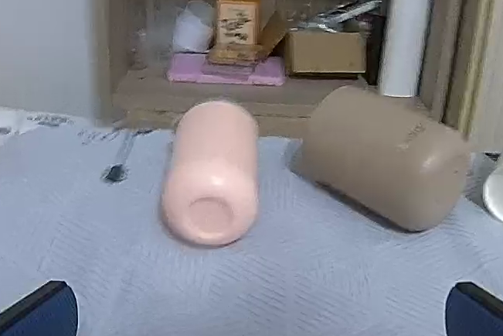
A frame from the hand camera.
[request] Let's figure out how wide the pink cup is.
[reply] 0.05 meters
